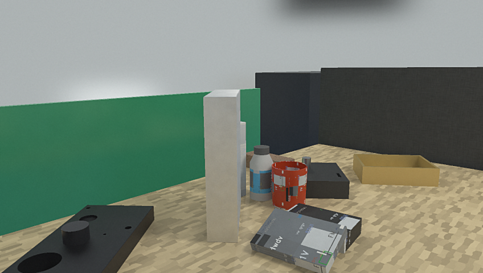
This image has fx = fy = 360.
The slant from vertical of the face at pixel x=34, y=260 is 0 deg.
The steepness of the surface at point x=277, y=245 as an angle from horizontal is 22 deg.
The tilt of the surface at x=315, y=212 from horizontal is 0 deg.
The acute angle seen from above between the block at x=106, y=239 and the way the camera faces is 3 deg.
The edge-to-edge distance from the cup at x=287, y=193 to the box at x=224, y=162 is 6 centimeters.
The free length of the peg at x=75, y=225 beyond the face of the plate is 2 centimeters.
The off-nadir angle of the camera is 79 deg.
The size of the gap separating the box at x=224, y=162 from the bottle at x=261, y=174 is 3 centimeters.
